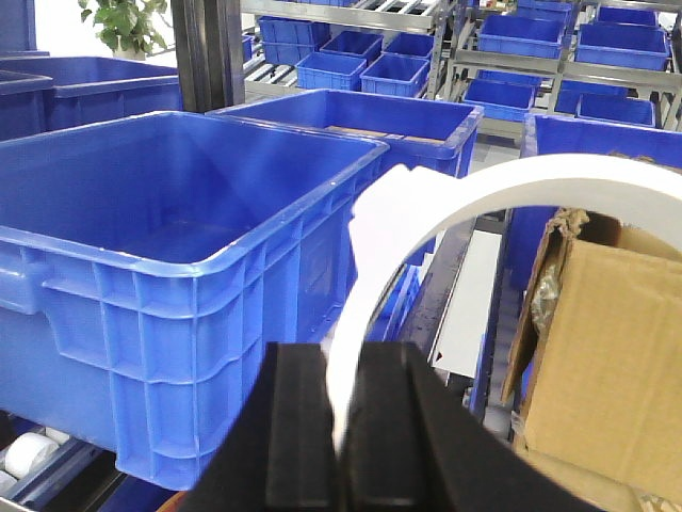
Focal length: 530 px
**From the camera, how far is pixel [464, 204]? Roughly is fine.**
The camera is 110 mm from pixel [464, 204].

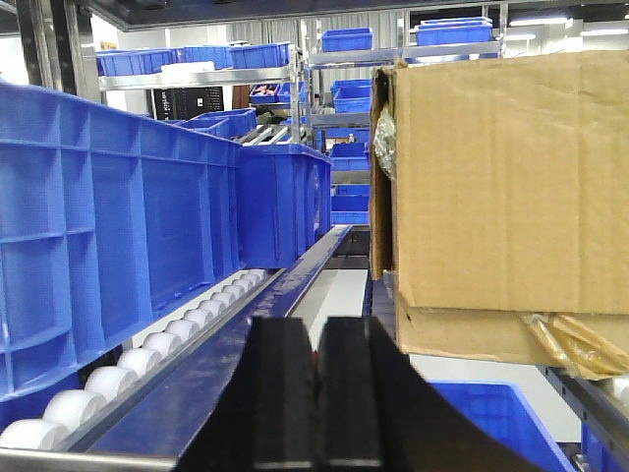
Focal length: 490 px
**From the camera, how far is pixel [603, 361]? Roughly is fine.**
The camera is 304 mm from pixel [603, 361].

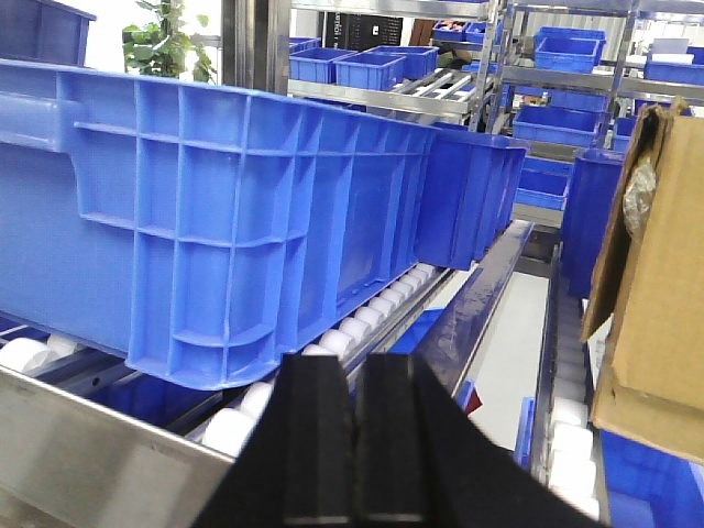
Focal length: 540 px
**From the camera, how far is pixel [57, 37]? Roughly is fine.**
The camera is 1211 mm from pixel [57, 37].

